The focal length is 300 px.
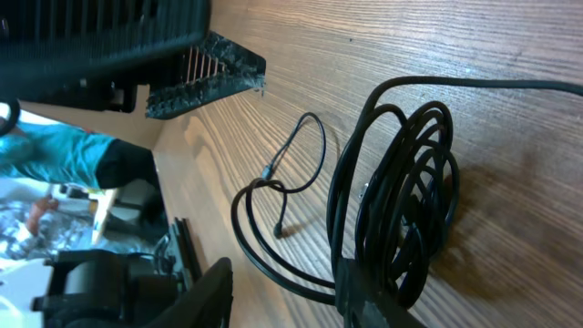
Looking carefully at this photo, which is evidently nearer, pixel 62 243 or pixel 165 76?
pixel 165 76

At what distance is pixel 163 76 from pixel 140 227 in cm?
228.9

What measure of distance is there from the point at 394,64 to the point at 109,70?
0.21m

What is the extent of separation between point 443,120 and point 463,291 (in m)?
0.09

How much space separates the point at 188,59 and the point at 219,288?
13.6 centimetres

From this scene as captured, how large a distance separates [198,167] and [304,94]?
27.7cm

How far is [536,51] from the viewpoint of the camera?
0.533 feet

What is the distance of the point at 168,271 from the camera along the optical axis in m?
0.42

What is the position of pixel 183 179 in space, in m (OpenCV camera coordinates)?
(-0.201, 0.030, 0.566)

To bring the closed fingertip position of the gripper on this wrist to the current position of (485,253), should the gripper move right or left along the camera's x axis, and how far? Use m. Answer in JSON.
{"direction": "right", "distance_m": 0.106}

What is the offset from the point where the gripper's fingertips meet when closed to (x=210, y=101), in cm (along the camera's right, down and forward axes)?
(-4.5, -7.1, 7.6)

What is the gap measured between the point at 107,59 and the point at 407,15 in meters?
0.23

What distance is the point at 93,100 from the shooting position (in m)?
0.15

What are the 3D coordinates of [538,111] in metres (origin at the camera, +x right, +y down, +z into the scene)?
(0.132, -0.027, 0.155)

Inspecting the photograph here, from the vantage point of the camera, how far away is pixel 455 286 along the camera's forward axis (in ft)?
0.54

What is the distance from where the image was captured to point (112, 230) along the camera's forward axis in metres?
2.06

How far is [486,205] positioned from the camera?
163 millimetres

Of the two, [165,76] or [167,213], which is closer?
[165,76]

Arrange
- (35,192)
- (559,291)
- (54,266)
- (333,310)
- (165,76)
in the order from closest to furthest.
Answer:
(559,291) → (165,76) → (333,310) → (54,266) → (35,192)

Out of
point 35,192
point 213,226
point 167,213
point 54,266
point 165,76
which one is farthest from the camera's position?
point 35,192

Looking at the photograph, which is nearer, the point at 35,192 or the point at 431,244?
the point at 431,244

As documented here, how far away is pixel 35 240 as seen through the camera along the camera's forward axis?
75.53 inches

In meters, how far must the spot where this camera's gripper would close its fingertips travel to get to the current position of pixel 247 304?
0.25

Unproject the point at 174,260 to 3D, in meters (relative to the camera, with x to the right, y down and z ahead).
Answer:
(-0.164, 0.139, 0.424)

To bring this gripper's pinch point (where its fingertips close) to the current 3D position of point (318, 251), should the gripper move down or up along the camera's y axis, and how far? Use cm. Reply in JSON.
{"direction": "down", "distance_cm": 4.0}

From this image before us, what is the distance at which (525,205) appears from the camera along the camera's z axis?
149 mm

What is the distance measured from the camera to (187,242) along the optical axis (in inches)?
17.85
